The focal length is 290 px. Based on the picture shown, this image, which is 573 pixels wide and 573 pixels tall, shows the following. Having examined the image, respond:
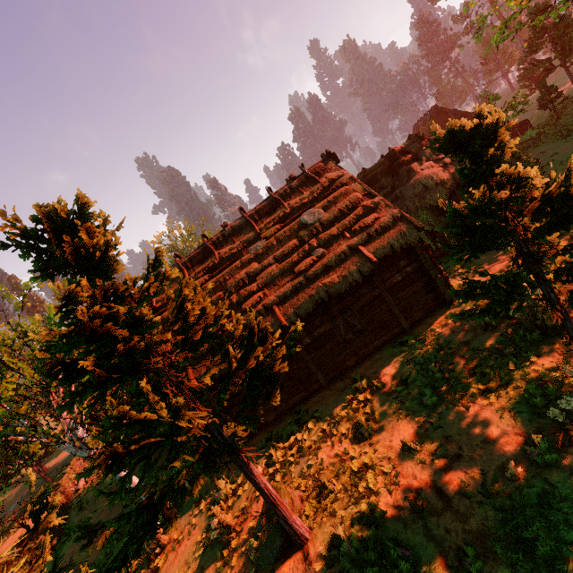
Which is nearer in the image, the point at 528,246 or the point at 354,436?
the point at 528,246

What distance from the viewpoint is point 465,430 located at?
680 centimetres

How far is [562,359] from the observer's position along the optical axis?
6852 millimetres

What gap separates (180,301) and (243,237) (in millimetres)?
7668

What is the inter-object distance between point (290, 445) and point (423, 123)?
42.0 metres

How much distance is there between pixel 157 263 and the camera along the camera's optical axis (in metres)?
5.83

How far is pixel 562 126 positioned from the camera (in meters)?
22.3

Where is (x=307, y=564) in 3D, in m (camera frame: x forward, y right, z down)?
(5.76, 0.42, 5.59)

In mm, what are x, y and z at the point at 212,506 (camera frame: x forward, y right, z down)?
(8945, -2306, 6863)

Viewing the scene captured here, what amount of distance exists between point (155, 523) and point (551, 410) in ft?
24.5

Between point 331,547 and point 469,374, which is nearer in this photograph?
point 331,547

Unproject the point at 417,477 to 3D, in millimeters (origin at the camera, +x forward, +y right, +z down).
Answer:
(6488, 2970, 4329)

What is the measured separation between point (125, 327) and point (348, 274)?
781 cm

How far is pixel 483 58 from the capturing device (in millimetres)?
52344

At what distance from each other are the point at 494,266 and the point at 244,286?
1067 centimetres

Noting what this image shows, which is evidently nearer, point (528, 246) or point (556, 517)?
point (556, 517)

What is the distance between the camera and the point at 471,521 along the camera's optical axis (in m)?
5.23

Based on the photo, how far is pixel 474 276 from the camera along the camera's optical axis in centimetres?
1239

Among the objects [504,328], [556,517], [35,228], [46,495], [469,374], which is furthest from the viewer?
[504,328]

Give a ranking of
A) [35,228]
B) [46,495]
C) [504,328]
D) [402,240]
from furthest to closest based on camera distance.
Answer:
[402,240] > [504,328] > [35,228] > [46,495]

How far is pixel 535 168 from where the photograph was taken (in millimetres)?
5977

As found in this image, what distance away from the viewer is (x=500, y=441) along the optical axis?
610 centimetres

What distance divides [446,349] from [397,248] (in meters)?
3.88
